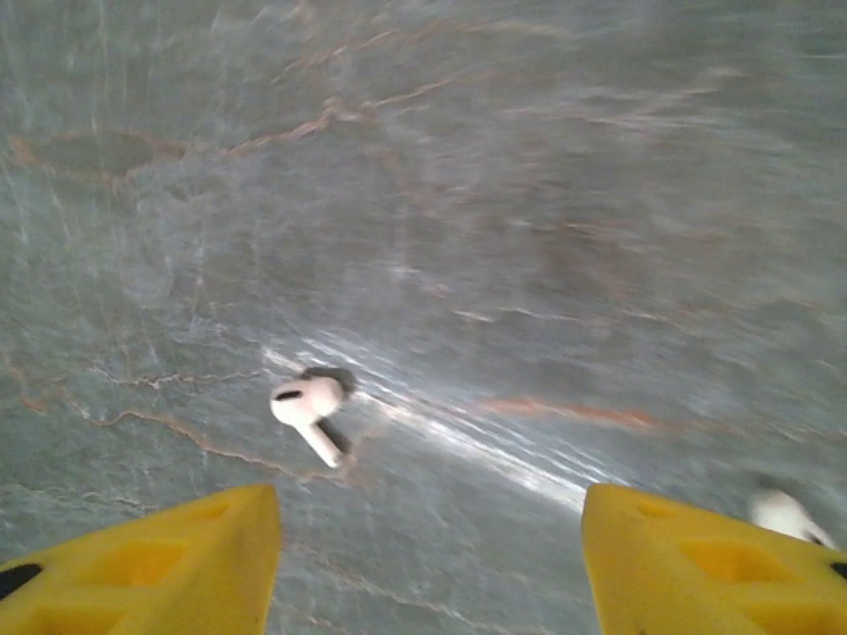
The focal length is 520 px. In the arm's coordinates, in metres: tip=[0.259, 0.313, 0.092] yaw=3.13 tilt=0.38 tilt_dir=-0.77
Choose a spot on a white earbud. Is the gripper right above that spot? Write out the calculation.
White earbud: at (784, 513)
Spot straight below the gripper: (494, 382)
Offset right in the picture: about 0.082 m
Offset up in the picture: about -0.030 m
Picture right, in the arm's axes = (cos(yaw), sin(yaw)) = (cos(3.13), sin(3.13)) = (-1.000, 0.012)
Picture up, in the arm's axes = (-sin(yaw), cos(yaw)) = (-0.012, -1.000)
Move = offset right * picture right + offset up * picture up = 0.082 * (-1.000, 0.012) + (-0.030) * (-0.012, -1.000) = (-0.082, 0.031) m
Goal = tip + move = (0.259, 0.313) + (-0.082, 0.031) = (0.177, 0.344) m
Length of the move = sqrt((-0.082)^2 + 0.031^2) = 0.088 m
Lined up (within 0.02 m)? 0.088 >= 0.02, so no
